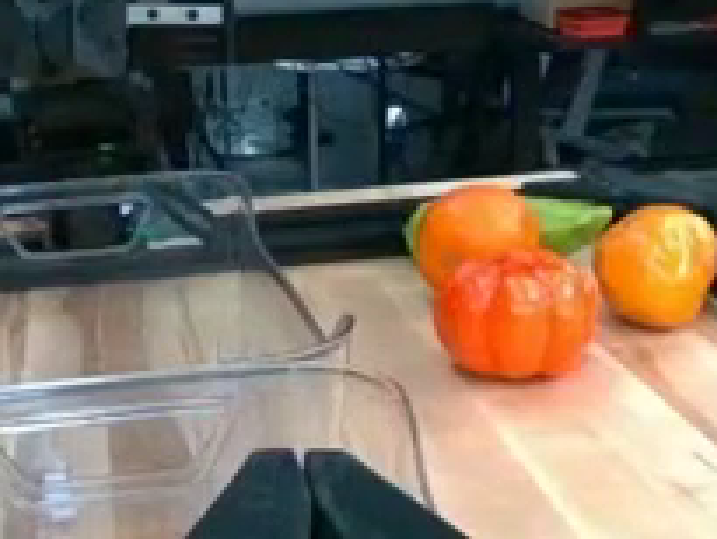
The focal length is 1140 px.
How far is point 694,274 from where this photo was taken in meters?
0.655

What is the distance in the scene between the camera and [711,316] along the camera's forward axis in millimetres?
676

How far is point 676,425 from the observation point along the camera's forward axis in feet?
1.785

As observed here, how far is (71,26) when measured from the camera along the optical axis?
50.9 cm

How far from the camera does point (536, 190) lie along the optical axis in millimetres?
864

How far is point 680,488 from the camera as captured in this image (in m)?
0.490

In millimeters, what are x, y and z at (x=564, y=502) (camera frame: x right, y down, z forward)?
(83, 96, 477)

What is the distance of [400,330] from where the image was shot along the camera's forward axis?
662 mm

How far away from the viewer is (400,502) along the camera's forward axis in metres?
0.093

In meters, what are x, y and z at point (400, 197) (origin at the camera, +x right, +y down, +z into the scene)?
(0.028, -0.053, 0.859)

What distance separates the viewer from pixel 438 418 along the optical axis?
1.813 ft

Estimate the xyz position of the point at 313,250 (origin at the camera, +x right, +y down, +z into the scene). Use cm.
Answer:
(-3.3, -1.3, 78.8)
